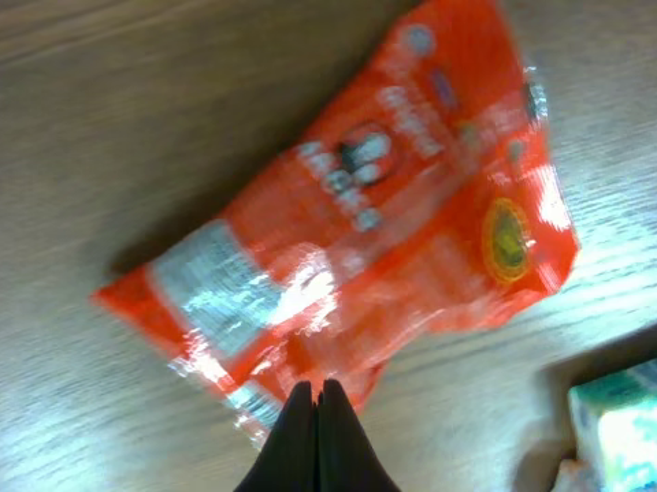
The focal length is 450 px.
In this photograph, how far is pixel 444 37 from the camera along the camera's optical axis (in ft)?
0.44

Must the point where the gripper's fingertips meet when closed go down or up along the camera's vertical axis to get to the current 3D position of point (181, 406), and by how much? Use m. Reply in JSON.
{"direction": "down", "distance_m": 0.036}

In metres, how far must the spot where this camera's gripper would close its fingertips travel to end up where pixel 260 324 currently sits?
0.06

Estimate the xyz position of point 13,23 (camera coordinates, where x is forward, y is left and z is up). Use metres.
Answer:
(0.132, 0.096, 0.067)

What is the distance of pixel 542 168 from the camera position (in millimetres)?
149

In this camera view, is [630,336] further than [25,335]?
Yes

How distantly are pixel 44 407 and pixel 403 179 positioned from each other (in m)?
0.17

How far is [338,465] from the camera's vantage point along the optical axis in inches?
2.39

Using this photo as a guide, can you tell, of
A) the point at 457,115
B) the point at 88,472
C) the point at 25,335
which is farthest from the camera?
the point at 88,472

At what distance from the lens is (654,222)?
7.60 inches

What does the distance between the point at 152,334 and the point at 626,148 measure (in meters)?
0.19

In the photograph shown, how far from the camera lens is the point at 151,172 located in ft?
0.50

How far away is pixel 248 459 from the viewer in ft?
0.68

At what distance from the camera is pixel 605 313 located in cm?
20.7

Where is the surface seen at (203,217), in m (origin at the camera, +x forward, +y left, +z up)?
(0.162, 0.046, 0.010)

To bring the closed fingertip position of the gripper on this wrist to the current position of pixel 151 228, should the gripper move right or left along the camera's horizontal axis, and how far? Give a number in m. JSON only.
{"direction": "left", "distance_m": 0.062}

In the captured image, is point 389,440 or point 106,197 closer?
point 106,197

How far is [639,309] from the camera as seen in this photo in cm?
20.9

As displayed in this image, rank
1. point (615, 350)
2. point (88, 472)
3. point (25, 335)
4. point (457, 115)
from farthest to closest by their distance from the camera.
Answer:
point (615, 350), point (88, 472), point (25, 335), point (457, 115)

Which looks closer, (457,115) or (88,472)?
(457,115)

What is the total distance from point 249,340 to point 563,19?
156 mm

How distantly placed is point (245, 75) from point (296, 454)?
12.2 cm

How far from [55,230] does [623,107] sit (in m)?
0.22

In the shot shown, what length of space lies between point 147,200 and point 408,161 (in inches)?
3.61

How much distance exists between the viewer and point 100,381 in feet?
0.59

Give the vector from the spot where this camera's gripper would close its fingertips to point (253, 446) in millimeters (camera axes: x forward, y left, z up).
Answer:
(109, 32, -59)

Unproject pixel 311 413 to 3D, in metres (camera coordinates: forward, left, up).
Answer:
(0.077, 0.003, -0.029)
